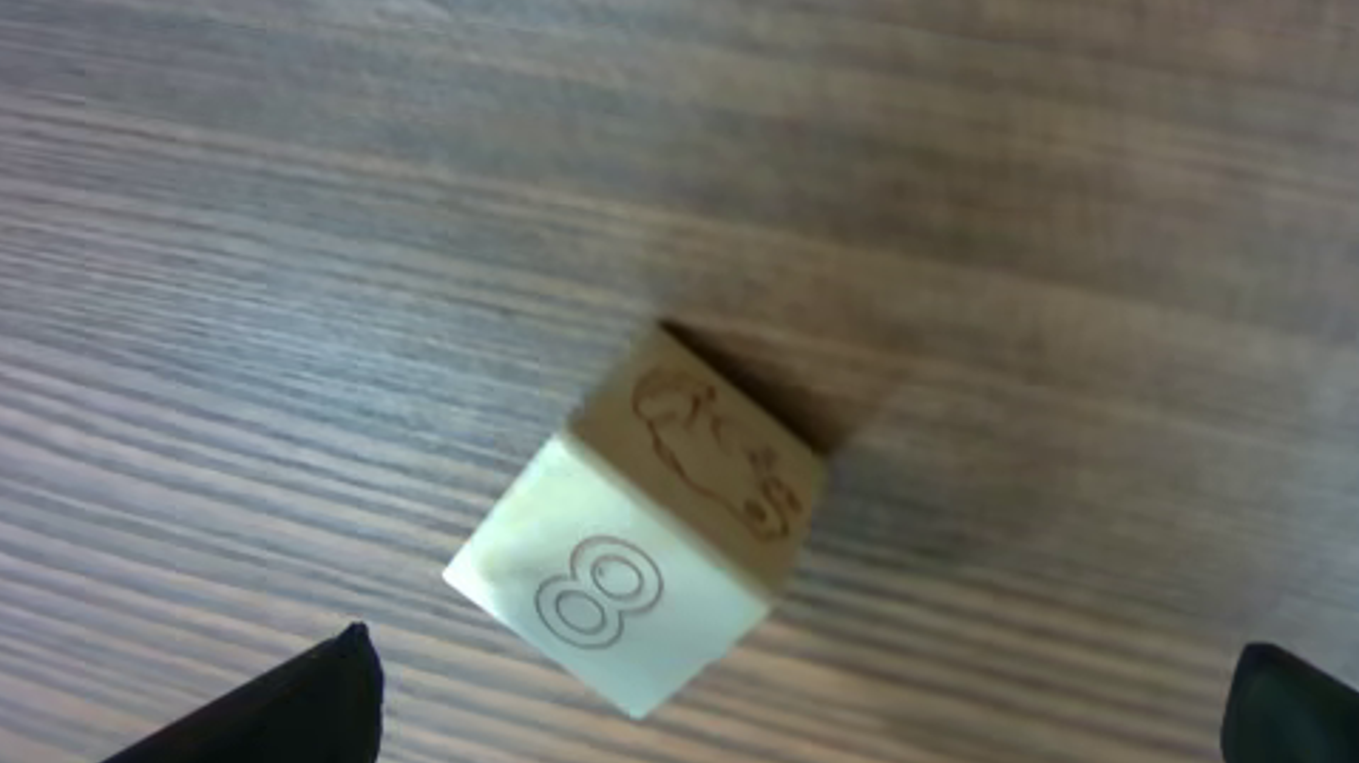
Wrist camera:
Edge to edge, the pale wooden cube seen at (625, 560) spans 3.0cm.
